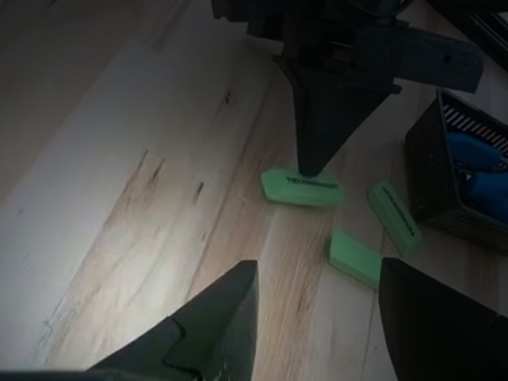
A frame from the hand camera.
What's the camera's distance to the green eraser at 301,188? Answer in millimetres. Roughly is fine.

301 mm.

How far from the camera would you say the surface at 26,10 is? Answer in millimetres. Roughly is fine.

265 mm.

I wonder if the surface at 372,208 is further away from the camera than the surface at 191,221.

Yes.

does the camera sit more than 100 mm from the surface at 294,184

Yes.

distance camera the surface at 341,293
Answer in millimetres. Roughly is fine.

292 mm.

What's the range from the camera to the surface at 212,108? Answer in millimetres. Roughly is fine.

302 mm.

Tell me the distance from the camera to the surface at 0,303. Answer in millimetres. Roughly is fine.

199 mm.

